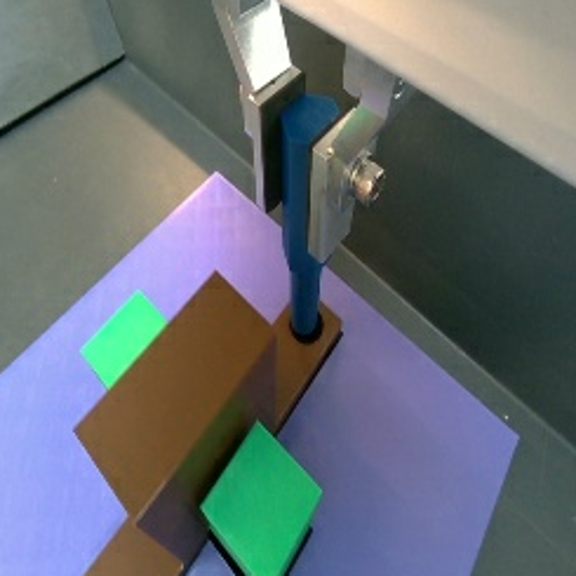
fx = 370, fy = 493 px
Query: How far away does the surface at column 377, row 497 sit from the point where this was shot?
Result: 0.178m from the camera.
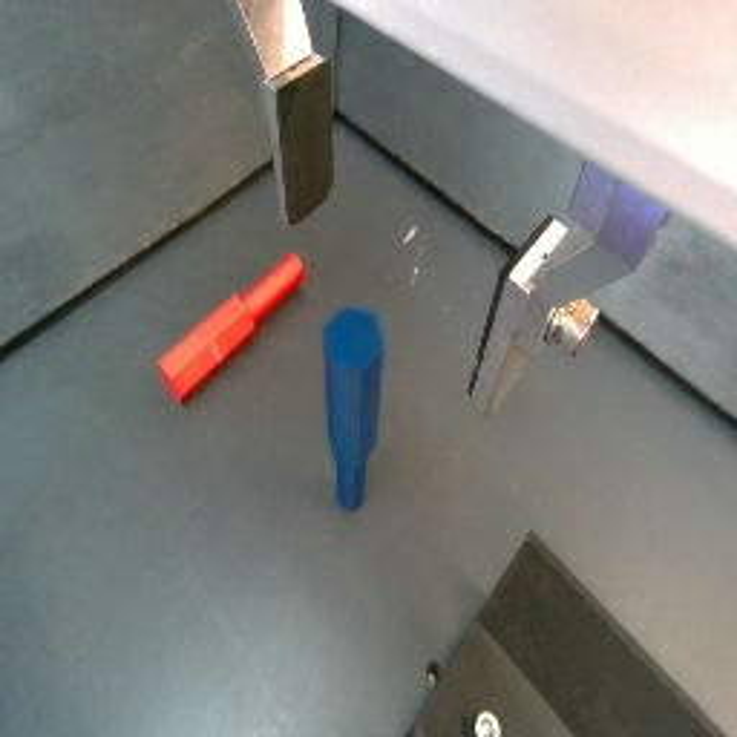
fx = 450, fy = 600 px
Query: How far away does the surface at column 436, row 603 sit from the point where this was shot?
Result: 0.216m from the camera.
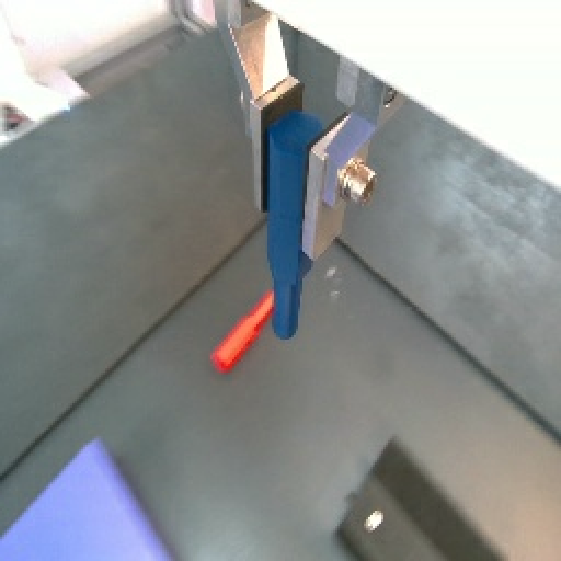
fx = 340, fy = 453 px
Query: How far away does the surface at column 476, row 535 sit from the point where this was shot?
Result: 0.307m from the camera.
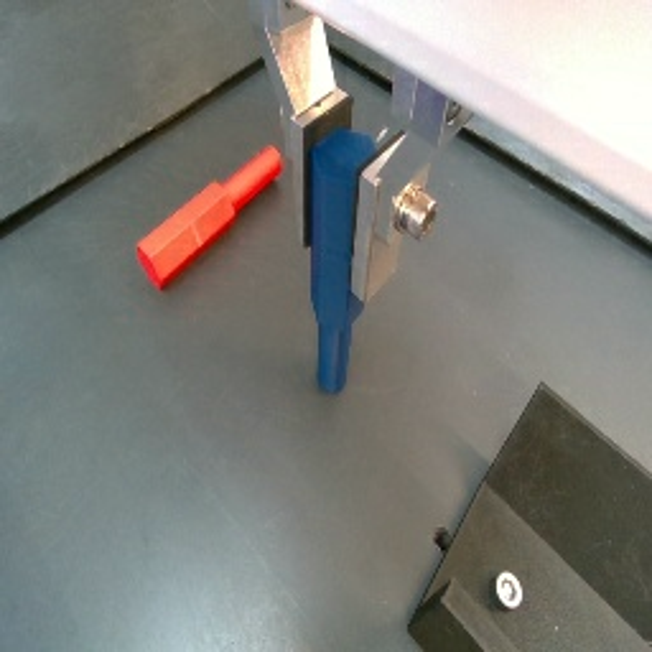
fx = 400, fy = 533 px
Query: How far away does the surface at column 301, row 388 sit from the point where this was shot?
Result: 0.200m from the camera.
